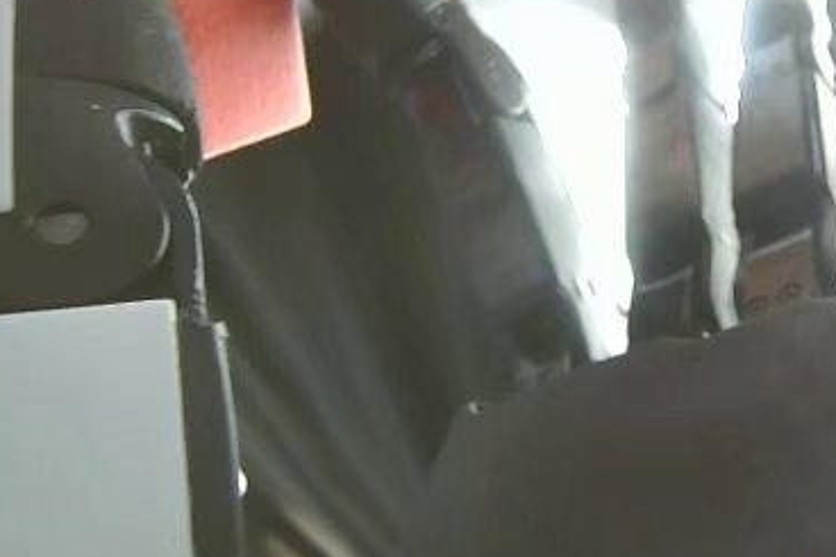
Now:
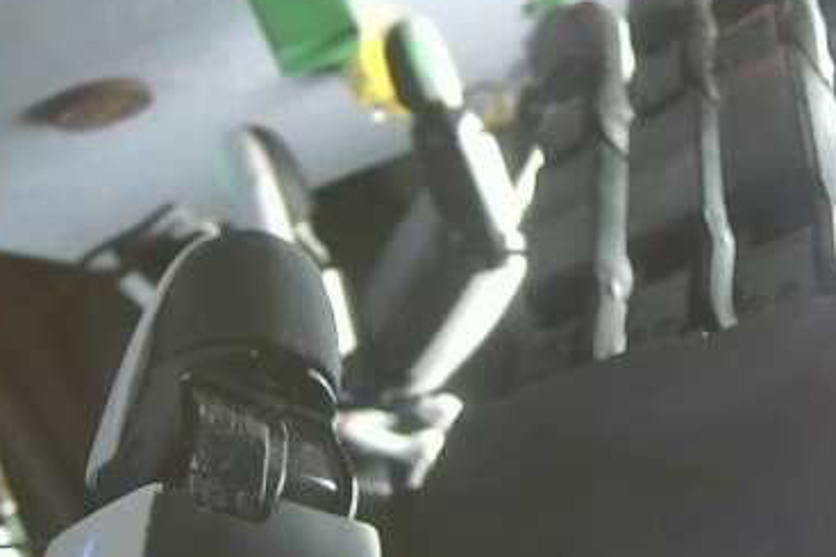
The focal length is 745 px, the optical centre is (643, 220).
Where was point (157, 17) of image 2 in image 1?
out of view
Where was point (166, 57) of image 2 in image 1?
out of view
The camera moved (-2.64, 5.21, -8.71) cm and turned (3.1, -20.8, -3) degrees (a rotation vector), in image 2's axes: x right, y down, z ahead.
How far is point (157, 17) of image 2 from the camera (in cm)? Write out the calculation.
In image 1: out of view, so can't triangulate
Depth: about 29.9 cm
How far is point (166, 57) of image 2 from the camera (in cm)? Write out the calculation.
In image 1: out of view, so can't triangulate
Depth: about 33.6 cm
